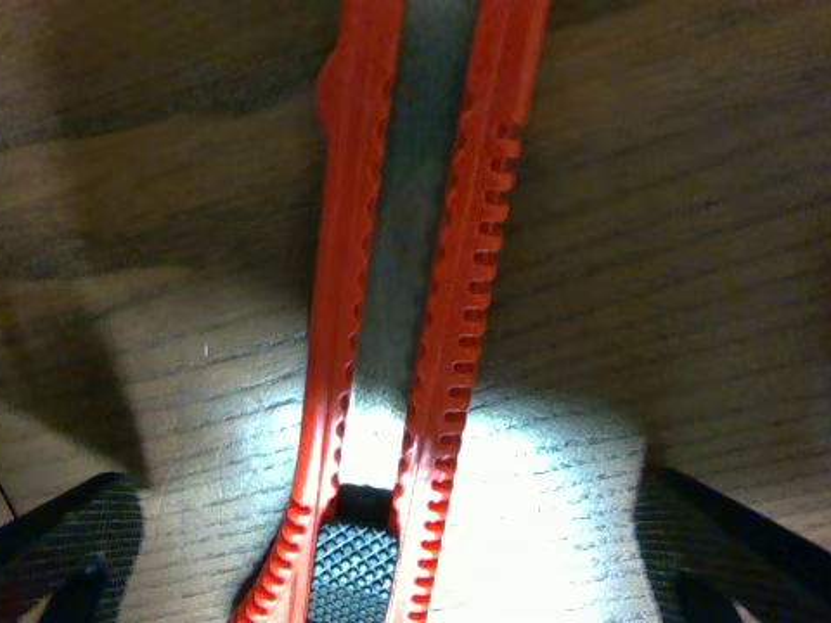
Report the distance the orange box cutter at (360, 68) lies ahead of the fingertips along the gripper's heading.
0.007 meters
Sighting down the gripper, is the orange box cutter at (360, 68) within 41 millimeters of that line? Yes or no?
no
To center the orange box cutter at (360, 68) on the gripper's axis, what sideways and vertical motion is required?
left 0.003 meters; up 0.069 meters
